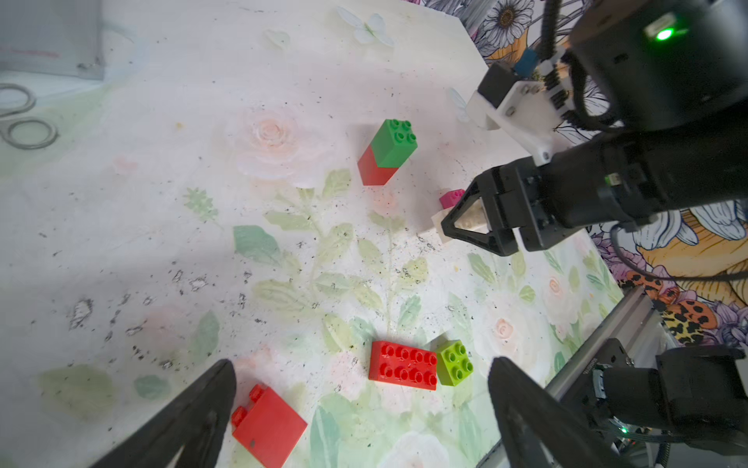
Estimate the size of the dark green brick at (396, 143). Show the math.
Real span ≈ 5.3 cm
Endpoints: (371, 143), (417, 143)
Span in pixels = 417 - 371 = 46 px
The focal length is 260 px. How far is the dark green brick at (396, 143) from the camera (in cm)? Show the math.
Depth = focal length · real span / span in pixels = 260 · 5.3 / 46 = 30.0 cm
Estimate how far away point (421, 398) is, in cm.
26.0
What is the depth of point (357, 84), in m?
0.403
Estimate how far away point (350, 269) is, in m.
0.280
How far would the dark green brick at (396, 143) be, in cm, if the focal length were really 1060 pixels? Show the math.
Depth = focal length · real span / span in pixels = 1060 · 5.3 / 46 = 122.1 cm
